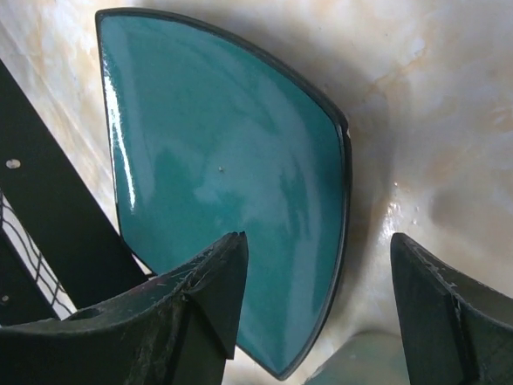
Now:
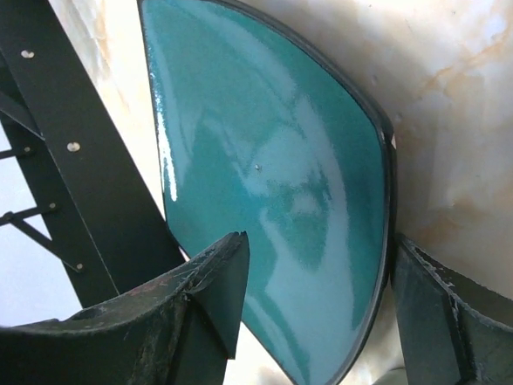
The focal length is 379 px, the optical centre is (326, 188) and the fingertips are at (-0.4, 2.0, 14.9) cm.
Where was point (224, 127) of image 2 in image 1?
[188, 135]
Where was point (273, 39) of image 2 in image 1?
[239, 55]
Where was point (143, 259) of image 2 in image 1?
[98, 272]
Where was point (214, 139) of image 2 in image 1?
[177, 147]
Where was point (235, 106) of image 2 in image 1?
[201, 115]
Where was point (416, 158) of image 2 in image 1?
[364, 149]
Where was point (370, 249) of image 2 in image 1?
[330, 235]
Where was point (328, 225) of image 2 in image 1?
[295, 218]
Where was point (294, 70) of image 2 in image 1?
[259, 81]
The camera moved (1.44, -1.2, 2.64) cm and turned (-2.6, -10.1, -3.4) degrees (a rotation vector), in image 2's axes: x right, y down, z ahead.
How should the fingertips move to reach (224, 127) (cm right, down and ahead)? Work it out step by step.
In image 1: (188, 135)
Lens distortion: small
With the camera's turn undone = (188, 135) rotated by (2.6, 10.1, 3.4) degrees = (263, 114)
Parallax in x = 263 − 224 = 39 px
Pixels from centre = 263 − 326 = -63 px
Depth = (focal length × move right − pixels from centre × move ahead) / parallax = (379 × 1.44 − (-63) × 2.64) / 39 = (545.76 − (-166.32)) / 39 = 712.08 / 39 = 18.3 cm
Right of the camera = (x − centre x) × depth / focal length = (224 − 326) × 18.3 / 379 = -4.9 cm
Down from the camera = (y − centre y) × depth / focal length = (127 − 188) × 18.3 / 379 = -2.9 cm
Offset = (right, down, depth) − fingertips = (-4.9, -2.9, 18.3) − (-0.4, 2.0, 14.9) = (-4.5, -4.9, 3.4) cm
Would closing now pinch that exact spot? no
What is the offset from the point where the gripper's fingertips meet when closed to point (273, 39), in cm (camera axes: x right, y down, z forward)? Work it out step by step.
In image 1: (239, 55)
Lens distortion: small
With the camera's turn undone = (239, 55) rotated by (2.6, 10.1, 3.4) degrees = (315, 36)
Parallax in x = 315 − 273 = 42 px
Pixels from centre = 315 − 326 = -11 px
Depth = (focal length × move right − pixels from centre × move ahead) / parallax = (379 × 1.44 − (-11) × 2.64) / 42 = (545.76 − (-29.04)) / 42 = 574.8 / 42 = 13.7 cm
Right of the camera = (x − centre x) × depth / focal length = (273 − 326) × 13.7 / 379 = -1.9 cm
Down from the camera = (y − centre y) × depth / focal length = (39 − 188) × 13.7 / 379 = -5.4 cm
Offset = (right, down, depth) − fingertips = (-1.9, -5.4, 13.7) − (-0.4, 2.0, 14.9) = (-1.5, -7.4, -1.2) cm
Would closing now pinch that exact spot? no
